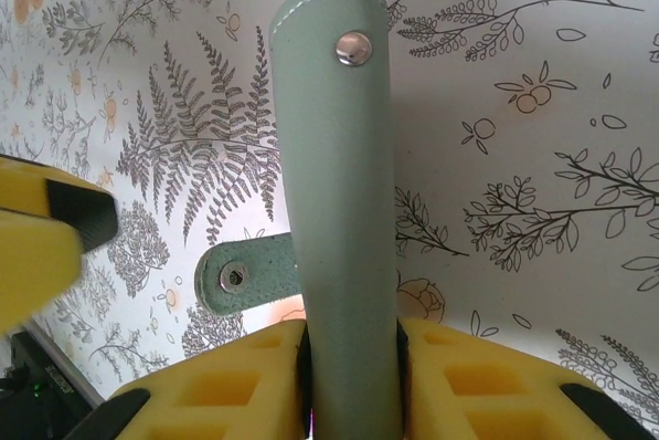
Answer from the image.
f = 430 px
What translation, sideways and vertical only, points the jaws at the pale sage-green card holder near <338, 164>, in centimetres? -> left by 0.3 centimeters and up by 4.5 centimeters
